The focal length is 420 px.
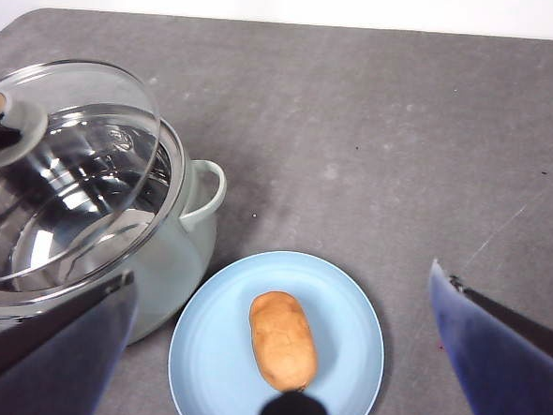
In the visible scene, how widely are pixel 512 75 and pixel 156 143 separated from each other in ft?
1.701

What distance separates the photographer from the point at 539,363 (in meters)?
0.085

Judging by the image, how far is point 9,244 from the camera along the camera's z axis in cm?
44.5

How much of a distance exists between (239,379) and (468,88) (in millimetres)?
503

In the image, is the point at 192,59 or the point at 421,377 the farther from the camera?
the point at 192,59

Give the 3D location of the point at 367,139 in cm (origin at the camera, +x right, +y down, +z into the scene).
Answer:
(12.6, -9.4, 57.6)

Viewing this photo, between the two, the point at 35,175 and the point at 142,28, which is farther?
the point at 142,28

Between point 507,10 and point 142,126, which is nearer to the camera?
point 142,126

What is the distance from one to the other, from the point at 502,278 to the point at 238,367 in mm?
283

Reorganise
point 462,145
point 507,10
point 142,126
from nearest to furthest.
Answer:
point 142,126
point 462,145
point 507,10

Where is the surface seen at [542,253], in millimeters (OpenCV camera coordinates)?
(281, 49, 443)

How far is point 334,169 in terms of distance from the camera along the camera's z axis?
1.816ft

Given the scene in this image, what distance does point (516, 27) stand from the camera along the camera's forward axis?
658 mm

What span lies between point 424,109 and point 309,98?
0.168m

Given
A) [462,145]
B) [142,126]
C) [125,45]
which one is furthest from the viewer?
[125,45]

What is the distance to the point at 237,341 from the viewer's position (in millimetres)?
428

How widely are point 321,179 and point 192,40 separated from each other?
1.382 ft

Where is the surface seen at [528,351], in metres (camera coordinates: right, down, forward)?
(0.053, 0.030, 0.088)

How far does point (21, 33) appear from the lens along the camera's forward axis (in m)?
0.887

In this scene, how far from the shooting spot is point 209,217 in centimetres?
42.5

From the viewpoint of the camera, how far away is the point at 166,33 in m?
0.812

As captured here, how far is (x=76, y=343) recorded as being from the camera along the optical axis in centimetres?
9.8

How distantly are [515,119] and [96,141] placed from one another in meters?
0.530
